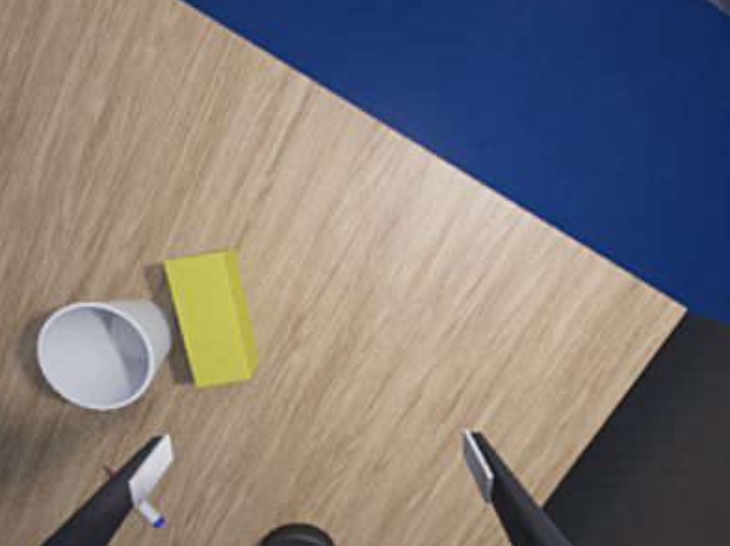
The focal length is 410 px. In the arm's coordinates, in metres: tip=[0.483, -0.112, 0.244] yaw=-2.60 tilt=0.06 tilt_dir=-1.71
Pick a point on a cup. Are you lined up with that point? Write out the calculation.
Cup: pixel (104, 350)
Spot straight below the gripper: (326, 293)
Offset right in the image ~ -0.203 m
Offset up in the image ~ -0.044 m
Image right, in the arm's axes = (cos(yaw), sin(yaw)) = (cos(-2.60), sin(-2.60)) = (-0.857, -0.516)
Image up, in the arm's axes = (-sin(yaw), cos(yaw)) = (0.516, -0.857)
Move = offset right * image right + offset up * image up = -0.203 * (-0.857, -0.516) + (-0.044) * (0.516, -0.857) = (0.151, 0.142) m
Goal = tip + move = (0.483, -0.112) + (0.151, 0.142) = (0.634, 0.030) m
Length of the move = sqrt(0.151**2 + 0.142**2) = 0.207 m
Lined up (within 0.02 m)? 0.207 >= 0.02, so no
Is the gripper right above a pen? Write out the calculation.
Pen: pixel (145, 509)
Spot straight below the gripper: (326, 293)
Offset right in the image ~ -0.193 m
Offset up in the image ~ -0.220 m
Image right, in the arm's axes = (cos(yaw), sin(yaw)) = (cos(-2.60), sin(-2.60)) = (-0.857, -0.516)
Image up, in the arm's axes = (-sin(yaw), cos(yaw)) = (0.516, -0.857)
Move = offset right * image right + offset up * image up = -0.193 * (-0.857, -0.516) + (-0.220) * (0.516, -0.857) = (0.052, 0.288) m
Goal = tip + move = (0.483, -0.112) + (0.052, 0.288) = (0.535, 0.176) m
Length of the move = sqrt(0.052**2 + 0.288**2) = 0.293 m
Lined up (within 0.02 m)? 0.293 >= 0.02, so no
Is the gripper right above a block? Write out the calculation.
Block: pixel (214, 316)
Spot straight below the gripper: (326, 293)
Offset right in the image ~ -0.093 m
Offset up in the image ~ -0.008 m
Image right, in the arm's axes = (cos(yaw), sin(yaw)) = (cos(-2.60), sin(-2.60)) = (-0.857, -0.516)
Image up, in the arm's axes = (-sin(yaw), cos(yaw)) = (0.516, -0.857)
Move = offset right * image right + offset up * image up = -0.093 * (-0.857, -0.516) + (-0.008) * (0.516, -0.857) = (0.076, 0.055) m
Goal = tip + move = (0.483, -0.112) + (0.076, 0.055) = (0.559, -0.057) m
Length of the move = sqrt(0.076**2 + 0.055**2) = 0.094 m
Lined up (within 0.02 m)? 0.094 >= 0.02, so no
